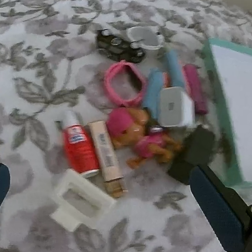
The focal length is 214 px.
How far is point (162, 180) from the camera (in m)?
0.208
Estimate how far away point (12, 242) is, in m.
0.161
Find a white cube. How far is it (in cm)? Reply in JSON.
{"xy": [174, 110], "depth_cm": 20.8}
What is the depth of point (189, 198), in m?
0.198
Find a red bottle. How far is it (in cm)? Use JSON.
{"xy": [78, 147], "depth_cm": 20.4}
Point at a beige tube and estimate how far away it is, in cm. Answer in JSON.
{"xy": [107, 153], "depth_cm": 20.1}
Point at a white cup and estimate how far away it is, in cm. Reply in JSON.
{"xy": [145, 36], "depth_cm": 30.7}
